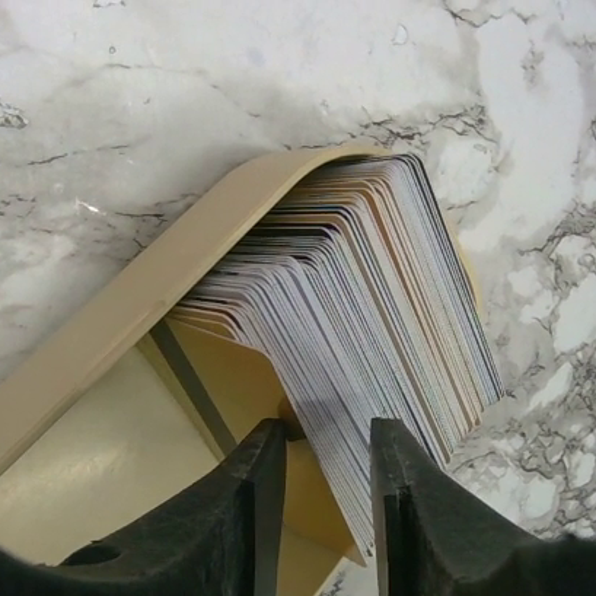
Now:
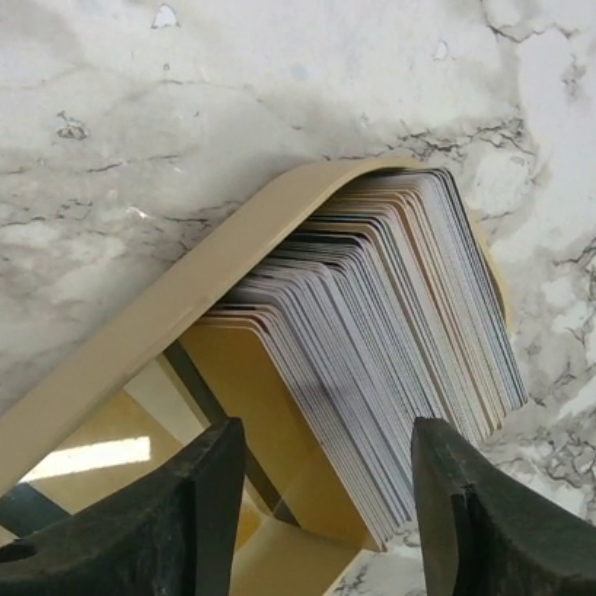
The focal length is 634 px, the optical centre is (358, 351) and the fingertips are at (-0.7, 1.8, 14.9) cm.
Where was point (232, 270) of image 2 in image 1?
[195, 266]
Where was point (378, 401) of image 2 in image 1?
[354, 399]
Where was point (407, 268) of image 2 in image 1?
[379, 260]
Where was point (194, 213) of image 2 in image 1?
[149, 208]
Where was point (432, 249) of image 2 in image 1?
[403, 239]
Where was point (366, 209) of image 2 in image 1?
[333, 198]
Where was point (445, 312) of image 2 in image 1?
[418, 304]
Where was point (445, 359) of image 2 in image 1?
[420, 352]
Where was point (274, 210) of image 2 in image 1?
[236, 201]
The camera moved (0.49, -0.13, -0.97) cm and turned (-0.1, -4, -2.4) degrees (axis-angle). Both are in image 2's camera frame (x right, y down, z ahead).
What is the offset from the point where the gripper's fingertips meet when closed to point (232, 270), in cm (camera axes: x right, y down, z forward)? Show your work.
Same point in image 1: (195, 266)
Lens distortion: small
Corrected for the turn = (195, 266) rotated by (0.1, 4, 2.4) degrees = (245, 260)
Disparity in x = 245 - 232 = 13 px
Pixels from centre = 245 - 358 = -113 px
Depth = (focal length × move right - pixels from centre × move ahead) / disparity = (634 × 0.49 - (-113) × (-0.97)) / 13 = (310.66 - 109.61) / 13 = 201.05 / 13 = 15.5 cm
Right of the camera = (x - centre x) × depth / focal length = (232 - 358) × 15.5 / 634 = -3.1 cm
Down from the camera = (y - centre y) × depth / focal length = (270 - 351) × 15.5 / 634 = -2.0 cm
Offset = (right, down, depth) - fingertips = (-3.1, -2.0, 15.5) - (-0.7, 1.8, 14.9) = (-2.4, -3.8, 0.6) cm
Between the fingers? no
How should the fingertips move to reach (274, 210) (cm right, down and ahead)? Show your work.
Same point in image 1: (236, 201)
Lens distortion: small
Corrected for the turn = (236, 201) rotated by (0.1, 4, 2.4) degrees = (288, 197)
Disparity in x = 288 - 274 = 14 px
Pixels from centre = 288 - 358 = -70 px
Depth = (focal length × move right - pixels from centre × move ahead) / disparity = (634 × 0.49 - (-70) × (-0.97)) / 14 = (310.66 - 67.9) / 14 = 242.76 / 14 = 17.3 cm
Right of the camera = (x - centre x) × depth / focal length = (274 - 358) × 17.3 / 634 = -2.3 cm
Down from the camera = (y - centre y) × depth / focal length = (210 - 351) × 17.3 / 634 = -3.8 cm
Offset = (right, down, depth) - fingertips = (-2.3, -3.8, 17.3) - (-0.7, 1.8, 14.9) = (-1.6, -5.6, 2.4) cm
Between the fingers? no
